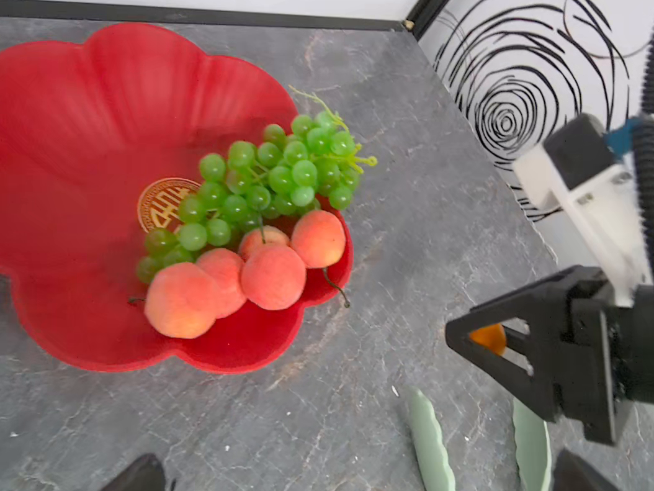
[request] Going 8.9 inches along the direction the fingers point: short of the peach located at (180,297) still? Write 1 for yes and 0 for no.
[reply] 0
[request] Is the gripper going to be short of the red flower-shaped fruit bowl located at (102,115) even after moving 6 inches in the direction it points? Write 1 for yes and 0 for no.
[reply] 1
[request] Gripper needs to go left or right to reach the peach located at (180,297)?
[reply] left
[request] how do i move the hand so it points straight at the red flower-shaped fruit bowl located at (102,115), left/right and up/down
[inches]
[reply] left: 7.4 inches / up: 0.9 inches
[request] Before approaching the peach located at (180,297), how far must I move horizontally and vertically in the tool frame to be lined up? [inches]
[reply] left: 4.0 inches / down: 2.0 inches
